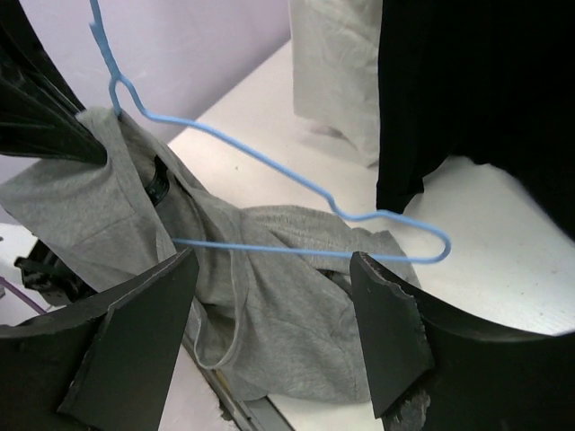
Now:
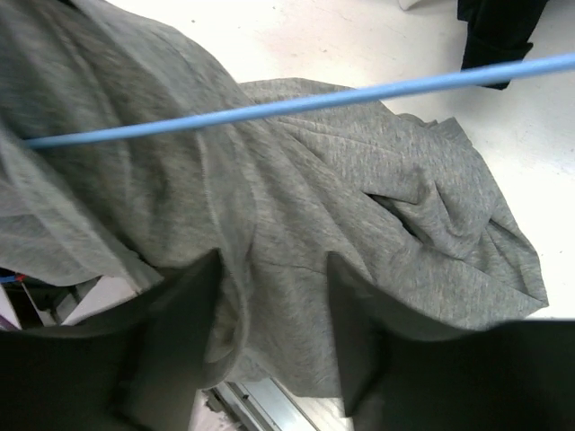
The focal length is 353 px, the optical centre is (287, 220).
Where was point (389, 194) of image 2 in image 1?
[338, 271]
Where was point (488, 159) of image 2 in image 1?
[410, 256]
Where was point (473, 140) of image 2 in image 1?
[400, 244]
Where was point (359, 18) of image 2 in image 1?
[338, 171]
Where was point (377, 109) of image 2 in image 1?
[339, 224]
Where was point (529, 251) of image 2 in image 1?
hidden
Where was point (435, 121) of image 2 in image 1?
[377, 232]
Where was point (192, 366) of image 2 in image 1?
on the gripper
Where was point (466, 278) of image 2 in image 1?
hidden
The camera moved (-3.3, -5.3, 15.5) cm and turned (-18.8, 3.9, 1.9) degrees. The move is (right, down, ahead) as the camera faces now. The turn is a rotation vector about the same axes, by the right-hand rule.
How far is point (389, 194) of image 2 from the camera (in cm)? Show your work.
Match in image 1: (338, 271)
Lens distortion: small
Corrected for the turn = (338, 271) rotated by (18.8, -3.9, -1.9) degrees = (313, 153)
Shift in x = 313 - 389 = -76 px
Pixels from centre = 313 - 287 = 26 px
Depth = (focal length * move right - pixels from centre * move ahead) / shift = (353 * (-3.3) - 26 * 15.5) / (-76) = (-1164.9 - 403) / (-76) = -1567.9 / (-76) = 20.6 cm
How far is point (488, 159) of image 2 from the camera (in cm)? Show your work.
Match in image 1: (410, 256)
Lens distortion: small
Corrected for the turn = (410, 256) rotated by (18.8, -3.9, -1.9) degrees = (385, 135)
Shift in x = 385 - 488 = -103 px
Pixels from centre = 385 - 287 = 98 px
Depth = (focal length * move right - pixels from centre * move ahead) / shift = (353 * (-3.3) - 98 * 15.5) / (-103) = (-1164.9 - 1519) / (-103) = -2683.9 / (-103) = 26.1 cm
